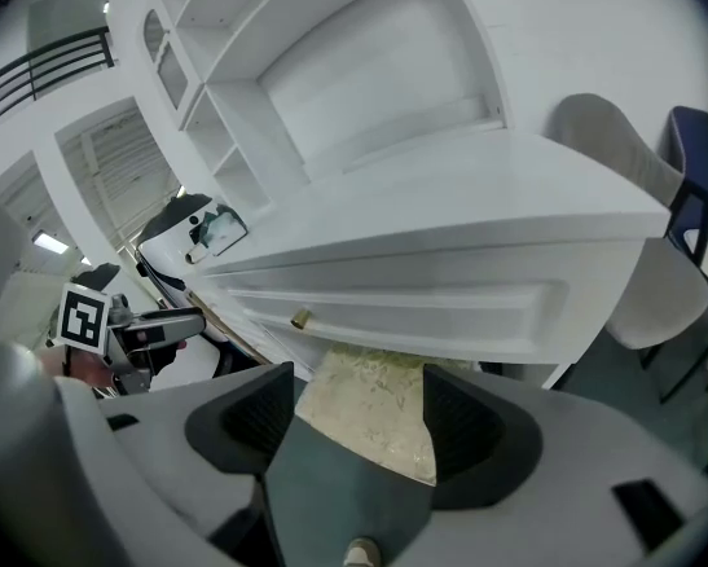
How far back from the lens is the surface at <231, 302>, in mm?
425 millimetres.
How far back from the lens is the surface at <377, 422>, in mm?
319 millimetres.
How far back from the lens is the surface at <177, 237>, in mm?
809 millimetres.
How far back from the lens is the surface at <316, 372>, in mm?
465 millimetres.
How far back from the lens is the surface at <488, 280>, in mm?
108 millimetres.
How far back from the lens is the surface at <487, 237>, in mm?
88 millimetres.
